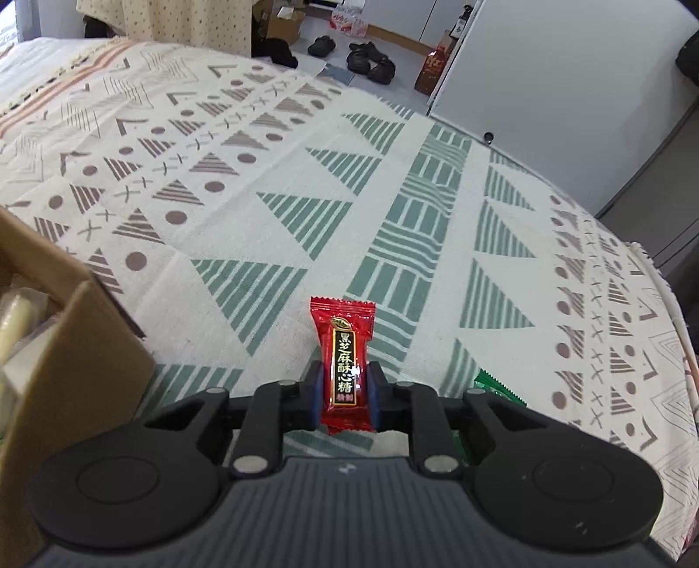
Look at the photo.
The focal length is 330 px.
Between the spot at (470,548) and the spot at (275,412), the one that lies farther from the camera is the spot at (275,412).
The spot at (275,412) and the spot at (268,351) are 10.1 cm apart.
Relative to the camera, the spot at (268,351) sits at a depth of 17.9 cm.
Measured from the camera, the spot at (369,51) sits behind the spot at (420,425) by 132.8 cm.
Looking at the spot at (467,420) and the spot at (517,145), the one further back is the spot at (517,145).
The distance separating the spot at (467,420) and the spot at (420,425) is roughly 2.2 cm.
